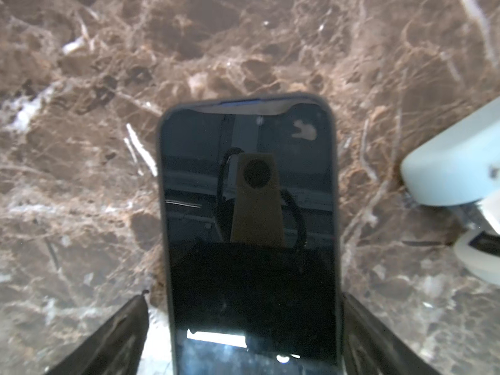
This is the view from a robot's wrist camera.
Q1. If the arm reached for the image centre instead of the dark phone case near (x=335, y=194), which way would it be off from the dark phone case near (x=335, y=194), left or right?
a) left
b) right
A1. a)

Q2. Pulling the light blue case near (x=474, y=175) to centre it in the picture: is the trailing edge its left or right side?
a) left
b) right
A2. b)

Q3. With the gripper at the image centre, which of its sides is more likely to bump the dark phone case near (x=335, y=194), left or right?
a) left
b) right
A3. b)

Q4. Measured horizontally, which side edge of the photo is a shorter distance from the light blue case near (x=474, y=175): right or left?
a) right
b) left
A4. a)

